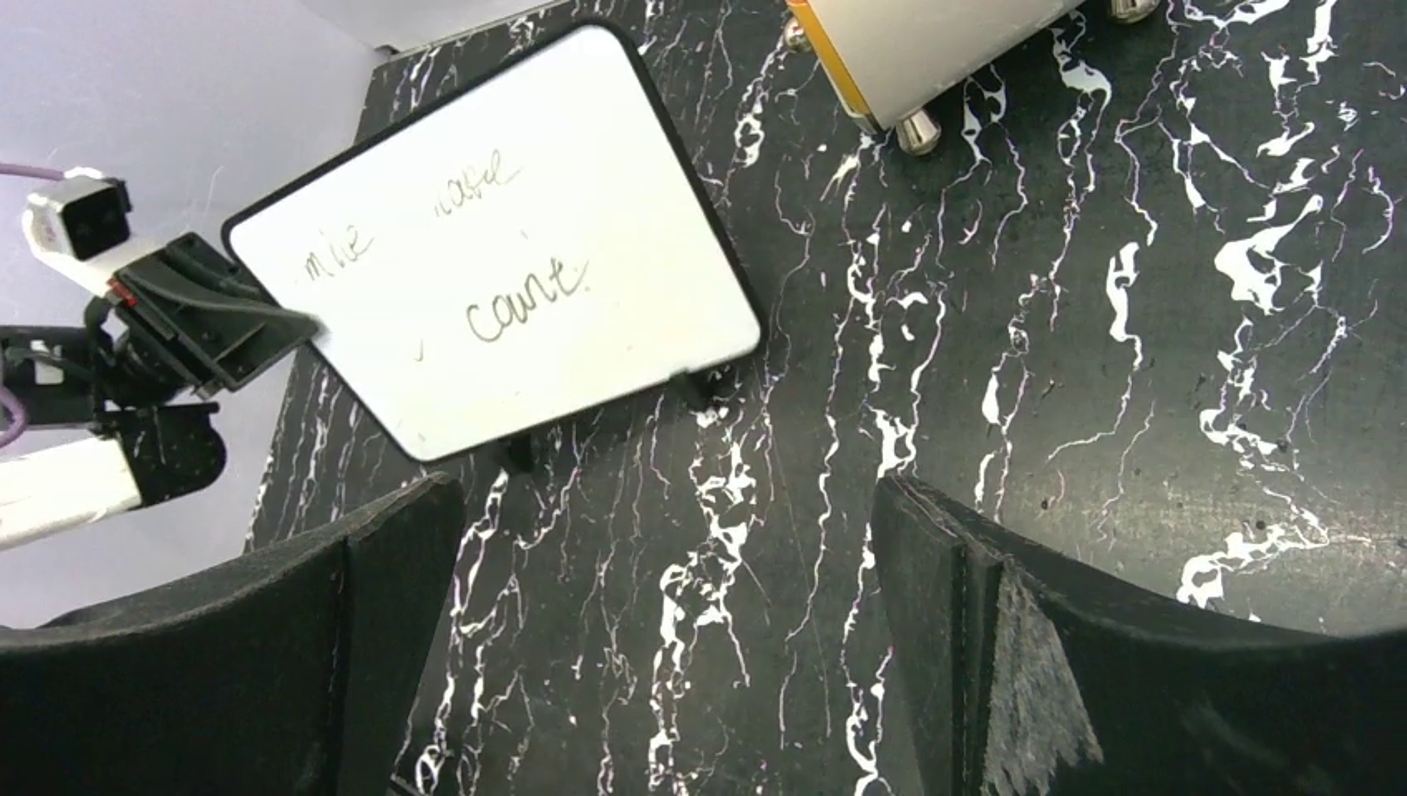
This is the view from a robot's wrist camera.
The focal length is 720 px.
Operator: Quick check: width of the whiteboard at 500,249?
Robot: 20.2 centimeters, roughly.
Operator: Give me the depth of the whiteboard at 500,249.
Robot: Looks like 42.9 centimeters.
